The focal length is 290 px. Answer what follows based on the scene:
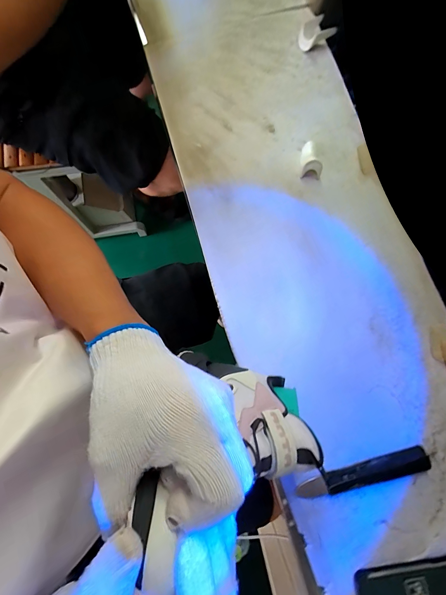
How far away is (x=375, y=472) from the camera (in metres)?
0.351

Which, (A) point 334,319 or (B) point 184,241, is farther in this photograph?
(B) point 184,241

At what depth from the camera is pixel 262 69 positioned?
0.478m

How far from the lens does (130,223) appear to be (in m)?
1.130

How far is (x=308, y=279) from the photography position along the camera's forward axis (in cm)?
40.8

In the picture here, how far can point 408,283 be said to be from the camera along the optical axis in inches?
15.88

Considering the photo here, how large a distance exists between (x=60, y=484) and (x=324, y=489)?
0.966 feet

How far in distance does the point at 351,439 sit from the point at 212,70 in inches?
23.19

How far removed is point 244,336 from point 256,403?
0.118m

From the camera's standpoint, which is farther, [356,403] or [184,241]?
[184,241]

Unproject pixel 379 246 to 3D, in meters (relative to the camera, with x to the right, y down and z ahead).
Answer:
(0.228, -0.073, 0.416)

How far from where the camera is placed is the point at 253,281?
408 millimetres

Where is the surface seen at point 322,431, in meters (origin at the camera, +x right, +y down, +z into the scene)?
(0.128, 0.173, 0.368)

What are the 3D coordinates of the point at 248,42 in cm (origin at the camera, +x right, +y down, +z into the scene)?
(4.4, -43.1, 48.4)

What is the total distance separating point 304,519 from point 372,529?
0.275 feet

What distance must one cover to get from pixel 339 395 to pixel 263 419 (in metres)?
0.156

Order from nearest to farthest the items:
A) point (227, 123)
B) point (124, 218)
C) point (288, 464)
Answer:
point (288, 464) < point (227, 123) < point (124, 218)

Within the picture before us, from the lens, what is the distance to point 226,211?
0.423 meters

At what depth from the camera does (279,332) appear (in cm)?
39.7

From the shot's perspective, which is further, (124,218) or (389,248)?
(124,218)

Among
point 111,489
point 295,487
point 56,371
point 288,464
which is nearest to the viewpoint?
point 111,489

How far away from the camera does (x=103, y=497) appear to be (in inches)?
7.39

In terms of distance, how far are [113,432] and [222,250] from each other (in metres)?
0.282
